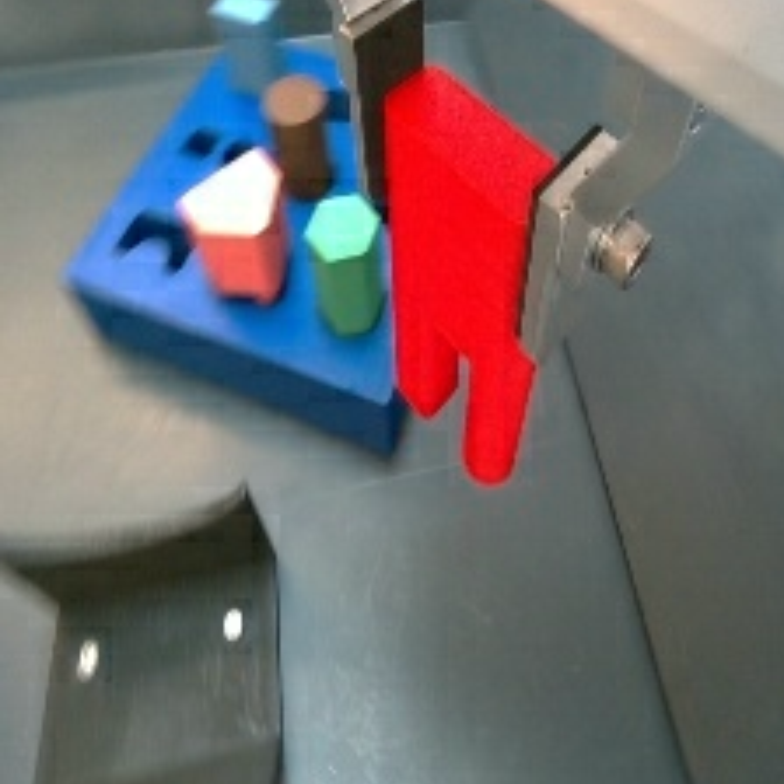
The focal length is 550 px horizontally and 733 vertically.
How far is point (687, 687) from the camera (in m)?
0.286
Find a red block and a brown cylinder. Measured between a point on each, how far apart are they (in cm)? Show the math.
Red block: at (463, 180), depth ≈ 12.6 cm
Brown cylinder: at (295, 106), depth ≈ 35.5 cm
Gap across the image ≈ 13.3 cm
Depth gap = 35.5 - 12.6 = 22.9 cm
Distance = √(gap across the image² + depth gap²) = √(13.3² + 22.9²) = 26.5 cm
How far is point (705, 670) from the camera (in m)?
0.281
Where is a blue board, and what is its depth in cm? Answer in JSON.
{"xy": [138, 278], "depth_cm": 35.3}
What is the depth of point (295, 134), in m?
0.353
